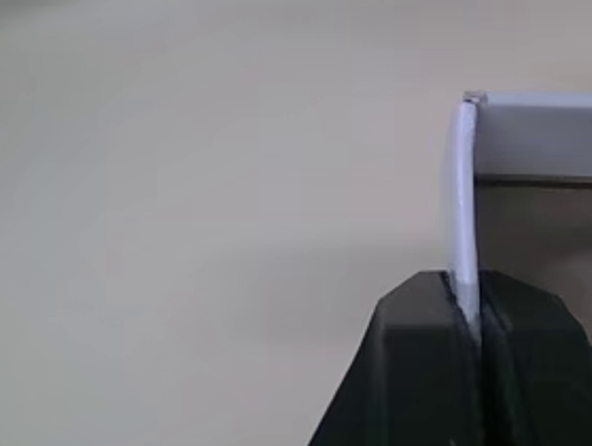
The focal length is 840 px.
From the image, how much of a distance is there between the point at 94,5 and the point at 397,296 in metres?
0.14

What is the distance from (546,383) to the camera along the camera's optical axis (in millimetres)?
68

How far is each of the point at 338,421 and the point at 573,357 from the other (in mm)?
21

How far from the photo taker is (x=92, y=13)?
0.20 m

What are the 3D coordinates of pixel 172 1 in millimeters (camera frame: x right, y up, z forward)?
(-28, 51, 199)

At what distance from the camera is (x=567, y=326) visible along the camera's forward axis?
7.5 centimetres

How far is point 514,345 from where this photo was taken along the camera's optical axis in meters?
0.07

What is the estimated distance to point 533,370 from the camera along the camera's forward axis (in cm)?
6.9

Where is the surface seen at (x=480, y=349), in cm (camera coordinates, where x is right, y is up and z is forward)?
(1.7, -1.2, 7.7)

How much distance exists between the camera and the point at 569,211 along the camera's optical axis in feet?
0.38

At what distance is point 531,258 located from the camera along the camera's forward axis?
0.371ft

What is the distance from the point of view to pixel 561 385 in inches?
2.66

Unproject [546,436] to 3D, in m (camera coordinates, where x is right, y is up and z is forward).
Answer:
(0.019, -0.017, 0.063)

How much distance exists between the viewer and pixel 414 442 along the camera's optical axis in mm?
64
